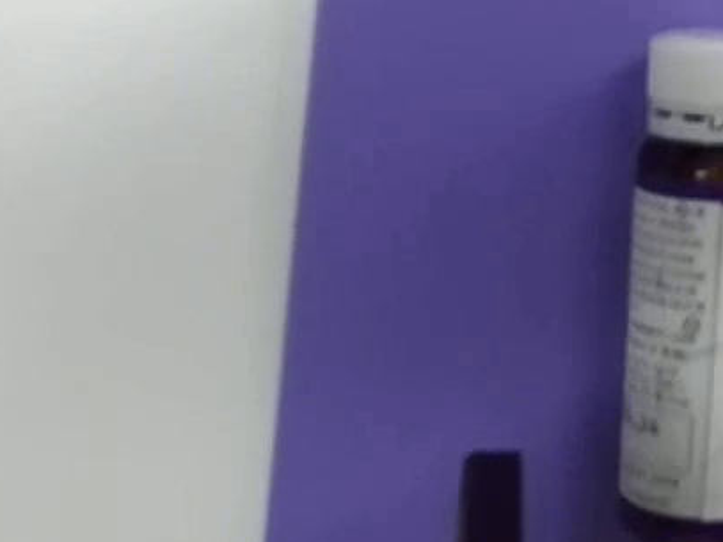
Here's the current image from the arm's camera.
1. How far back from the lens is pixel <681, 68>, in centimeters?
18.2 centimeters
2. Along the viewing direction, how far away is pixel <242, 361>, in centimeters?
21.7 centimeters
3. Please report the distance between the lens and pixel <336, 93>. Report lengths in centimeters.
20.2 centimeters
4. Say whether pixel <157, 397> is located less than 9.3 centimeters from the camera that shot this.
no
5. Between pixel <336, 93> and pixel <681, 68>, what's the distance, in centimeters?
5.2 centimeters
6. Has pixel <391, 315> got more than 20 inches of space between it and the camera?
no
